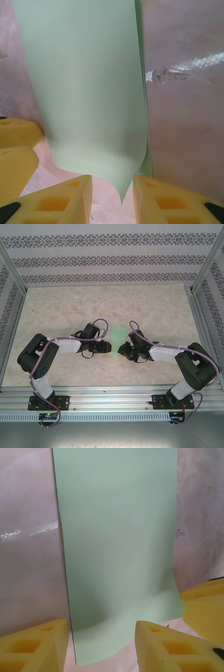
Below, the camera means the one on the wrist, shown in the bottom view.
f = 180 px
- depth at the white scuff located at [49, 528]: 84 millimetres.
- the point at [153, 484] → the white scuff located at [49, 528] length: 81 millimetres.
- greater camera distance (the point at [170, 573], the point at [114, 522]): The point at [170, 573].
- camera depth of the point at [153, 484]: 128 millimetres.
